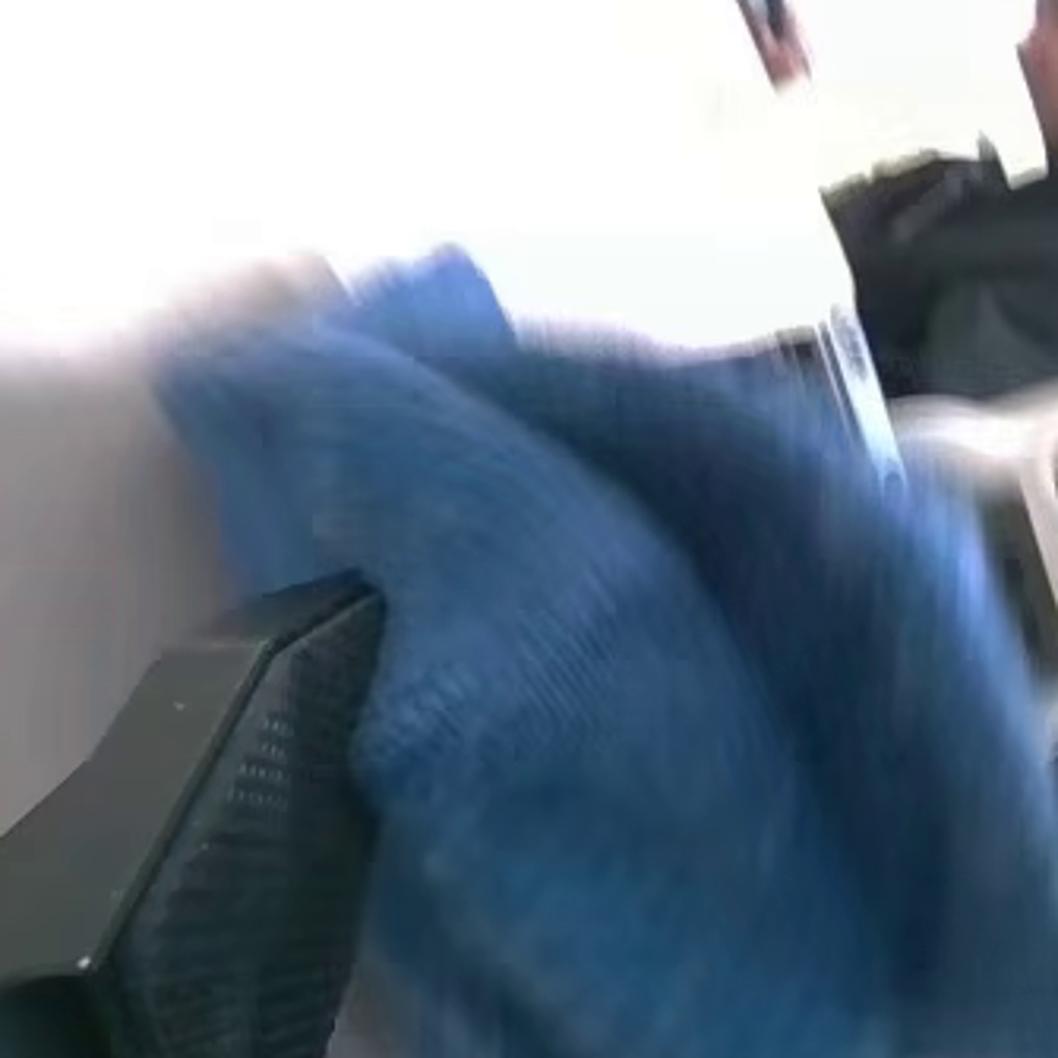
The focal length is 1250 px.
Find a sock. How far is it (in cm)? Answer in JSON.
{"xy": [658, 794], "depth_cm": 9.3}
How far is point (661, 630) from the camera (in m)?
0.09
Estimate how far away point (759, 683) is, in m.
0.10
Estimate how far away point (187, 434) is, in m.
0.12
